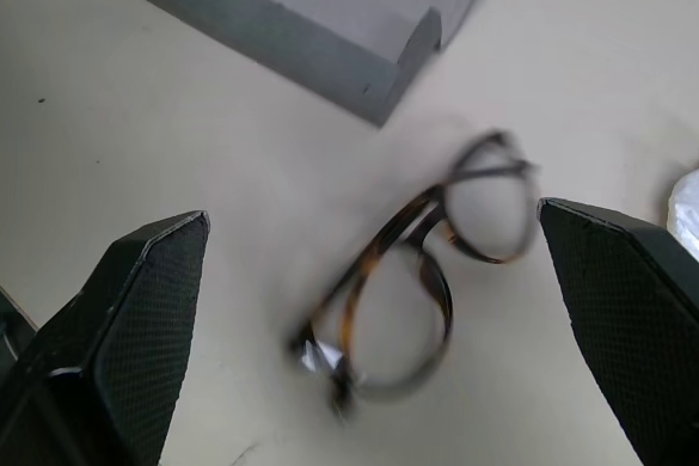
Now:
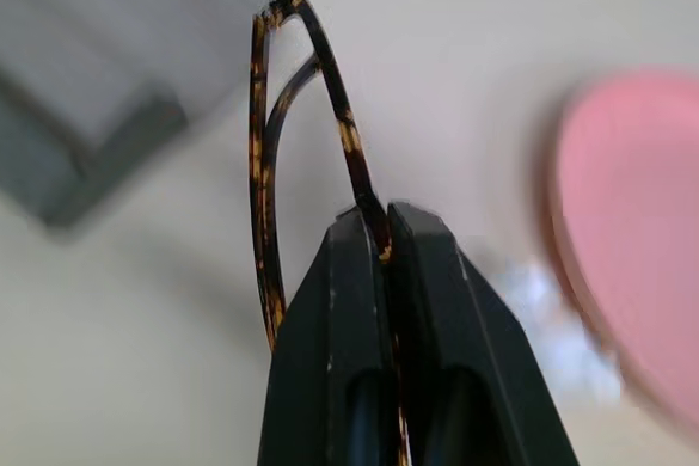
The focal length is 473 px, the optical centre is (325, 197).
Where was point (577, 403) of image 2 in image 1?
out of view
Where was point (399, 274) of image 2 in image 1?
on the gripper
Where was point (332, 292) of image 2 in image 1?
on the gripper
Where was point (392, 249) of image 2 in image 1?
on the gripper
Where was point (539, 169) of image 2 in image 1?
out of view
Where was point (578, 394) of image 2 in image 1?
out of view
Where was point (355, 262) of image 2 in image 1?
on the gripper
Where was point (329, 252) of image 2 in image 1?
on the gripper
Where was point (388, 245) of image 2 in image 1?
on the gripper
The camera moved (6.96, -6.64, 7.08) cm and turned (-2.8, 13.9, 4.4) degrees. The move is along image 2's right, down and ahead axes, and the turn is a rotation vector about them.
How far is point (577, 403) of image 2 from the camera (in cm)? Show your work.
Same point in image 1: out of view, so can't triangulate
Depth by eye: about 16.3 cm
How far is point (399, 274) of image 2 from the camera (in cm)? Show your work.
Same point in image 1: it moves with the camera, so can't triangulate
Depth by eye: about 7.4 cm
